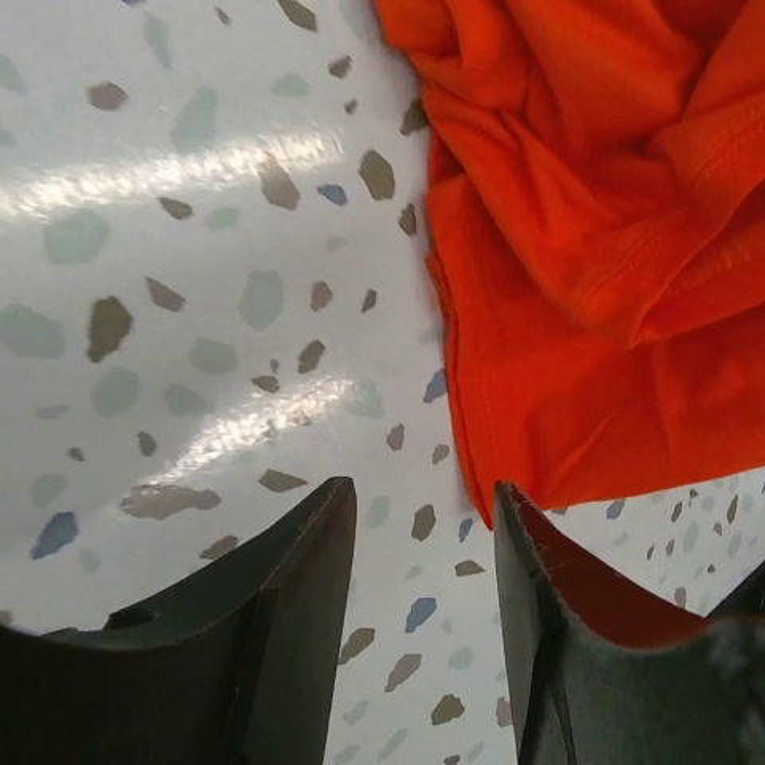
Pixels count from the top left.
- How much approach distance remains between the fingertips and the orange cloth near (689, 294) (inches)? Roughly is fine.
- Approximately 4 in
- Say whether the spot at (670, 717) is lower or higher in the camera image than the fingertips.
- Lower
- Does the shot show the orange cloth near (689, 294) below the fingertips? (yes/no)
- No
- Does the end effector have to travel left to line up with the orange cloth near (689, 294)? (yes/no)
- No
